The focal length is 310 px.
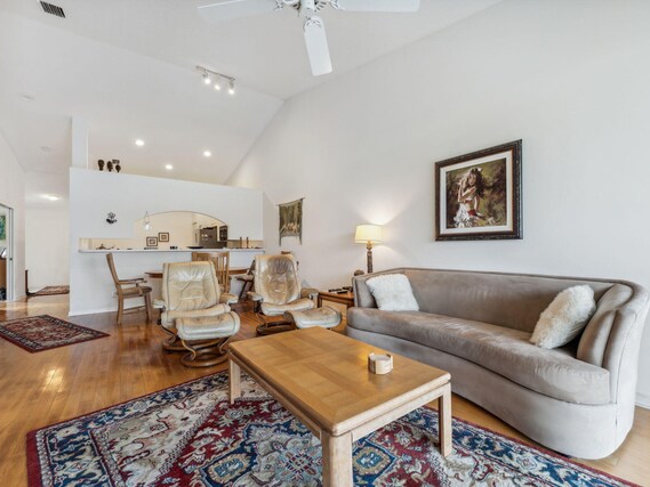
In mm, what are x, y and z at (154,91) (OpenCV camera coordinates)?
(-2925, -2627, 5465)

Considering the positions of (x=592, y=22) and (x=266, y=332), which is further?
(x=266, y=332)

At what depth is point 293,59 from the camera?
4.56m

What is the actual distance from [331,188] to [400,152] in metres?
1.43

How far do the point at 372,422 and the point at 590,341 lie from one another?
1.32 m

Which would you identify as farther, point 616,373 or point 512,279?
point 512,279

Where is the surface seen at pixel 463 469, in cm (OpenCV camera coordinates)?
(69, 113, 151)

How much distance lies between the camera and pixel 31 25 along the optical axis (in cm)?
414

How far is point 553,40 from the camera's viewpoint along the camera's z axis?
8.32ft

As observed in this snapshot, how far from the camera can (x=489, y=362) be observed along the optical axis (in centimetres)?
196

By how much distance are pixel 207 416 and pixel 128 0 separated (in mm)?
4307

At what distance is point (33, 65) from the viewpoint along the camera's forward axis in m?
4.65

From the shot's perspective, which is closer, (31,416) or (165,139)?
(31,416)

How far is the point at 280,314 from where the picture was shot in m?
3.50

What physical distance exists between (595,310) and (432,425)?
1258 millimetres

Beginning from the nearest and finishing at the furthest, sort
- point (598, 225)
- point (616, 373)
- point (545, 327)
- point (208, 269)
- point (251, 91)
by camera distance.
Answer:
1. point (616, 373)
2. point (545, 327)
3. point (598, 225)
4. point (208, 269)
5. point (251, 91)

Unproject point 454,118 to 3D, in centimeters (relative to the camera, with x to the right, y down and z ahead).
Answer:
(141, -137, 329)

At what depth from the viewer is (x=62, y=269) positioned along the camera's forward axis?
974cm

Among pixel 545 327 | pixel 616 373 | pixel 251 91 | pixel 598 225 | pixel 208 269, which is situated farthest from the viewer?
pixel 251 91

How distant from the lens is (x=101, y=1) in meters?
3.58

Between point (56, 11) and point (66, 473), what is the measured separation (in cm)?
496

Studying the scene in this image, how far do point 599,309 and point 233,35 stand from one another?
471 centimetres

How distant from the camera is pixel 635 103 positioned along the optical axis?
213 cm
